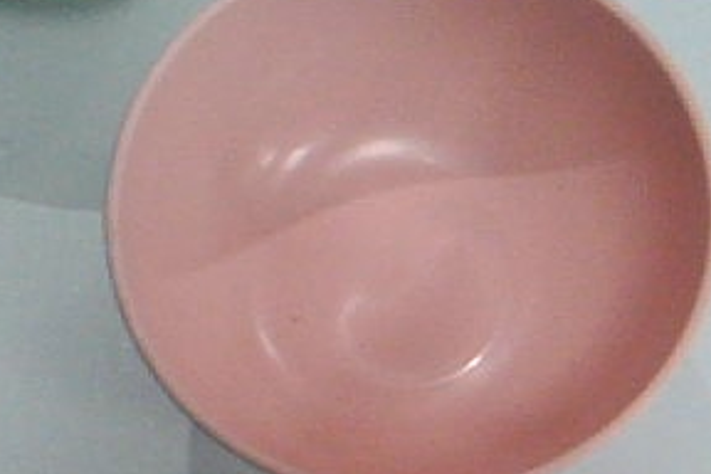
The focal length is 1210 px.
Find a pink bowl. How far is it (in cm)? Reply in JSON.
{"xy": [411, 196], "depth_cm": 31.7}
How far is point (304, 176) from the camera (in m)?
0.310
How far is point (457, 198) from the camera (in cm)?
31.7
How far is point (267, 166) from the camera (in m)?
0.307
